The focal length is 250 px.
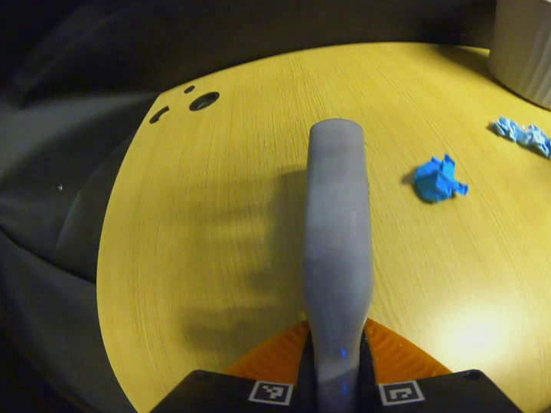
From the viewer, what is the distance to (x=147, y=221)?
0.834 ft

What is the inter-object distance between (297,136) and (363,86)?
13.9cm

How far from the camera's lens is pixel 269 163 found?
9.76 inches

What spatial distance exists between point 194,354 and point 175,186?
19.9 cm

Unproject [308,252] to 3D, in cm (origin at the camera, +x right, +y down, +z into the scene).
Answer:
(1.5, 2.5, 11.5)

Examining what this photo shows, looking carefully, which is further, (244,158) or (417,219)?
(244,158)

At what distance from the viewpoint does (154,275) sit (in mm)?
216

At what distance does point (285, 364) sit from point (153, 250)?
7.64 inches

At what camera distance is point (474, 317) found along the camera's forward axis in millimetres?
116

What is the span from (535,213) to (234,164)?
31.7cm

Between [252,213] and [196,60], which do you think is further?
[196,60]

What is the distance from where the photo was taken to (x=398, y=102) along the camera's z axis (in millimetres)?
252

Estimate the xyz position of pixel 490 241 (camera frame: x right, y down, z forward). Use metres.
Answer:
(0.170, 0.033, 0.139)

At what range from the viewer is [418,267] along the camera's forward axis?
15.2 cm

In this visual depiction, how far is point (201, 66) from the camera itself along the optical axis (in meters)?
0.401

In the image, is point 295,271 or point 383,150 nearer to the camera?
point 295,271

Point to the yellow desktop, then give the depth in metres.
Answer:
(215, 238), 0.218 metres

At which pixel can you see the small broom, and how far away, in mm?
(336, 222), 114 mm

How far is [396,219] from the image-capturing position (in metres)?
0.178

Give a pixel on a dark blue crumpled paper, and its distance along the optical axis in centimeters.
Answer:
[438,180], 15.2 centimeters
